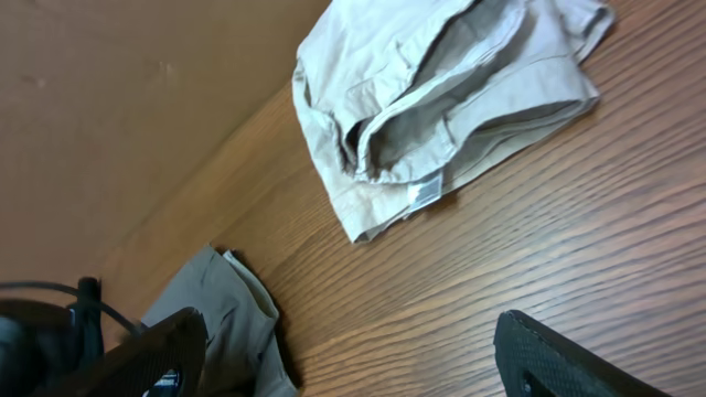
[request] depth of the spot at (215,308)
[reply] 474mm.
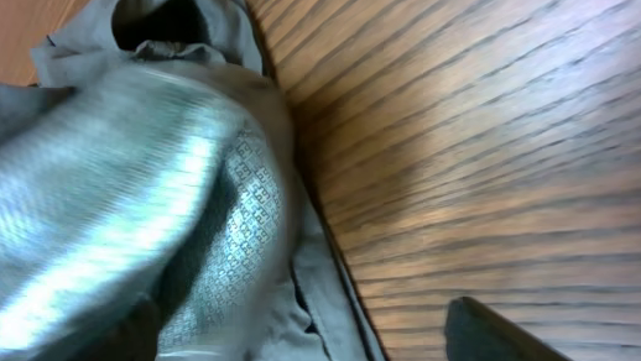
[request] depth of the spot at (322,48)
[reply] 164mm.
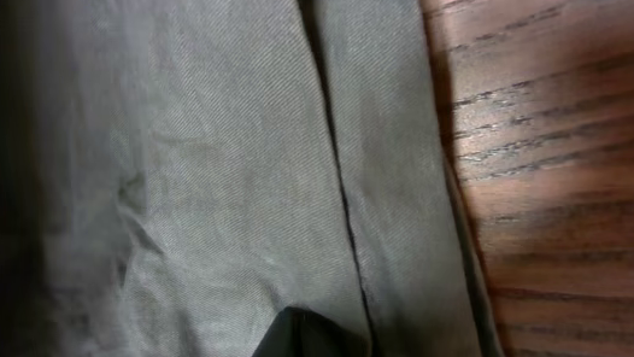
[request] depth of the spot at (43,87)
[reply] 122mm.
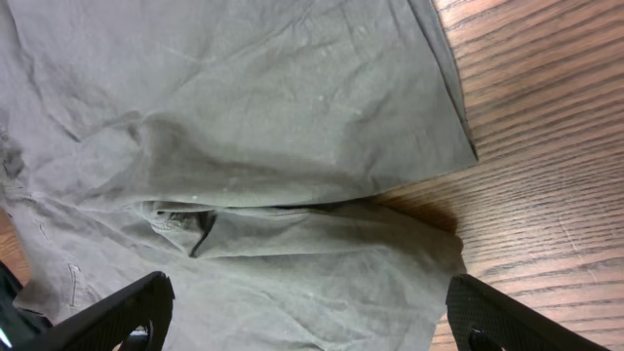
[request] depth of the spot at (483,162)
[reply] 164mm.
